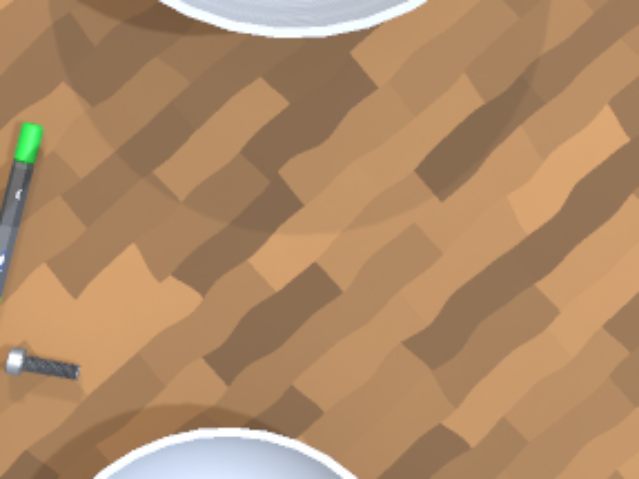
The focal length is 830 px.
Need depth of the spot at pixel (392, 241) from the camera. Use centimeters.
31
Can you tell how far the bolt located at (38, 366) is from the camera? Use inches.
12
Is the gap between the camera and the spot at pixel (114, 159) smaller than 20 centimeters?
No
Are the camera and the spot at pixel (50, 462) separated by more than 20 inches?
No
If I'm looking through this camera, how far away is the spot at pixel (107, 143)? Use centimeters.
29
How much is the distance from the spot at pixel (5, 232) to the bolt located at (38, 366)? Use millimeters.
49
